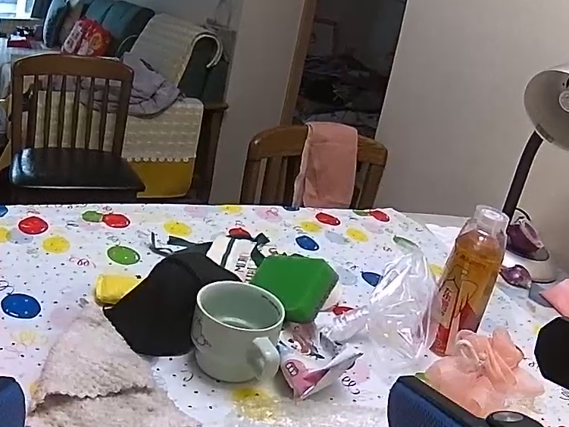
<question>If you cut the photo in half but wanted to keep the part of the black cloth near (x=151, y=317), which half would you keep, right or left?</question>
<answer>left</answer>
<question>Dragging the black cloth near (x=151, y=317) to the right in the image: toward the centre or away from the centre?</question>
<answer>toward the centre</answer>
